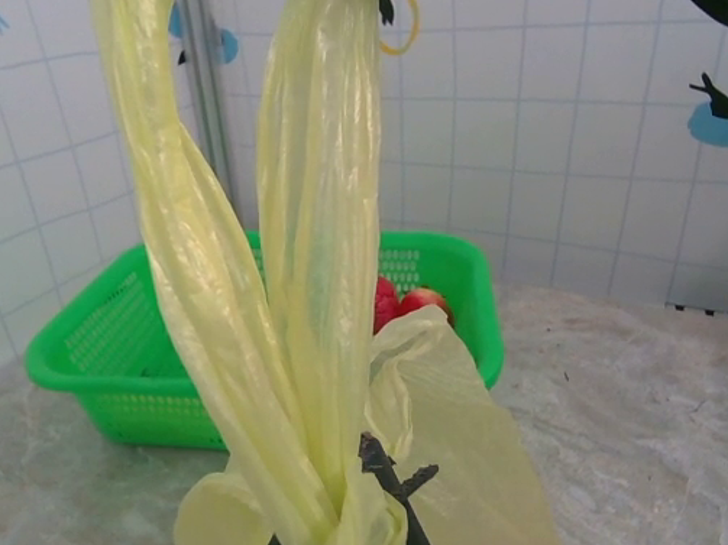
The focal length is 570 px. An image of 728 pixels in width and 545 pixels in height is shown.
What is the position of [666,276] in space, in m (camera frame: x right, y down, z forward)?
(0.366, 0.005, 0.699)

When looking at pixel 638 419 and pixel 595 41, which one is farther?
pixel 595 41

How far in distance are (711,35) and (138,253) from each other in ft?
2.064

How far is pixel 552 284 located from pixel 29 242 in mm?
645

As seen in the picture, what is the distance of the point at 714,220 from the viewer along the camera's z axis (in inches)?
25.63

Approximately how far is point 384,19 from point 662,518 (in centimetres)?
59.7

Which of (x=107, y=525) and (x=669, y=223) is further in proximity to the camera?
(x=669, y=223)

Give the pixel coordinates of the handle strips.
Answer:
(314, 288)

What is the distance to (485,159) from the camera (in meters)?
0.727

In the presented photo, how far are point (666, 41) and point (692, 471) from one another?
42.7 cm

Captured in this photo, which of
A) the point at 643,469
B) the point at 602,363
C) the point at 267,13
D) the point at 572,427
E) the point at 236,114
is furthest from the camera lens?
the point at 236,114

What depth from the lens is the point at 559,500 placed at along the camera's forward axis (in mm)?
414

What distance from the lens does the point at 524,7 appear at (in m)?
0.634

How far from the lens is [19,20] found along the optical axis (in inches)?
22.64

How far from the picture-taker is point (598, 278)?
28.90 inches

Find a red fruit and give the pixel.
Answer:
[407,304]

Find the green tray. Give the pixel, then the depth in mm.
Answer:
[154,359], 578 mm

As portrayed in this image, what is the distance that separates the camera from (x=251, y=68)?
2.630 feet

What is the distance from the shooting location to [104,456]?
46.7 centimetres

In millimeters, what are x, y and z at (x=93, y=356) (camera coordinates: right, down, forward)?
(-245, 76, 500)
